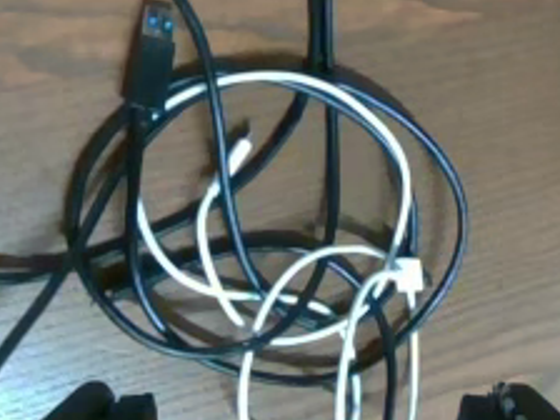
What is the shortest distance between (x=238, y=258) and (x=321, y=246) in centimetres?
3.8

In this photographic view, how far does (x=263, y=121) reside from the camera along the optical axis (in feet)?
1.084

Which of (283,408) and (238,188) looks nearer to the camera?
(238,188)

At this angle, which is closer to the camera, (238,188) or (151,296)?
(151,296)

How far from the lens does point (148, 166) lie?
310mm

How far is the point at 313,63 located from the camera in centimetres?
33.5

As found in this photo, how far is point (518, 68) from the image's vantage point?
388 mm

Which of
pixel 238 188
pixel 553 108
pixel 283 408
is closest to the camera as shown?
pixel 238 188

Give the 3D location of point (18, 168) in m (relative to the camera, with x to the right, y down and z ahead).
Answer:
(-0.092, -0.015, 0.290)

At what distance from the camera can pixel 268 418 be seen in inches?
13.54

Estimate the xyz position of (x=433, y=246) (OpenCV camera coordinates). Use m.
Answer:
(0.071, 0.016, 0.375)

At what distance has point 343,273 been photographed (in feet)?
1.132

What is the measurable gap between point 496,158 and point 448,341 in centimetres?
8.9

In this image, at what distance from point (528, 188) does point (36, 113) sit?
0.236 metres

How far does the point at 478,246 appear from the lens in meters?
0.386

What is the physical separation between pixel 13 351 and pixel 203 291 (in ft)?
0.231

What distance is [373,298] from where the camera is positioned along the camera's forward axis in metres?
0.349

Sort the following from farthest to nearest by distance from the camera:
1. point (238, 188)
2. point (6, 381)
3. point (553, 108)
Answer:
point (553, 108), point (238, 188), point (6, 381)

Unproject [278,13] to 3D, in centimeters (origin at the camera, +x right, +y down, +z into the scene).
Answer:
(0.0, -8.1, 32.9)

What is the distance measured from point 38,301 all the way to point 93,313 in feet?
0.071

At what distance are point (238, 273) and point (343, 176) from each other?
62 millimetres

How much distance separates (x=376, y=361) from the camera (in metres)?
0.362

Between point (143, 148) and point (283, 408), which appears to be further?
point (283, 408)
